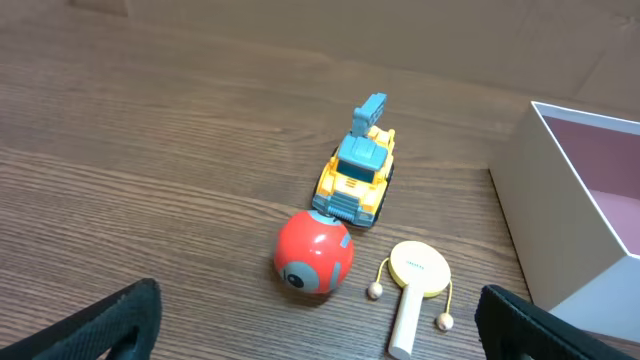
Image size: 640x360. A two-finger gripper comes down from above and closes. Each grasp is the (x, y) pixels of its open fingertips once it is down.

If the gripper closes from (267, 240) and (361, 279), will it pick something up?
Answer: Yes

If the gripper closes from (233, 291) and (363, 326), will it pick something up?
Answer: No

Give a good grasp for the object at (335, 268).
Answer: [[261, 249], [365, 270]]

